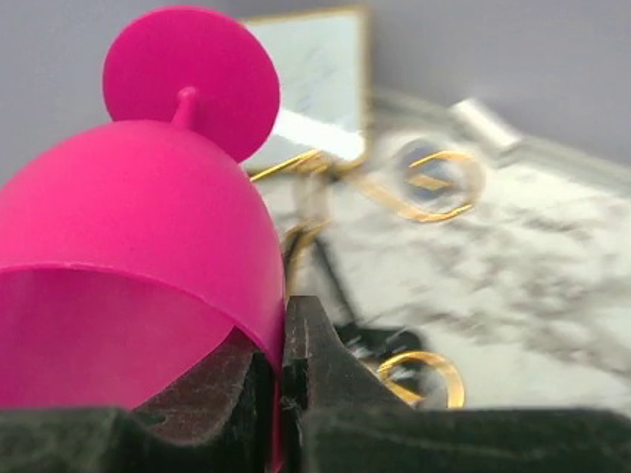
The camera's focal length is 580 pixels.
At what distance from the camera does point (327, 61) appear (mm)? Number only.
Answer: 777
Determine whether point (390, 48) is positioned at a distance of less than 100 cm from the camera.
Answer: Yes.
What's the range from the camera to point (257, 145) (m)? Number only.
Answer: 0.256
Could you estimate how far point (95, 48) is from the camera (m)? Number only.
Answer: 0.762
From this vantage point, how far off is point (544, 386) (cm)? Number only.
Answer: 59.0
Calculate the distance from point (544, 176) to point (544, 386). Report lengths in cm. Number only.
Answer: 26.7
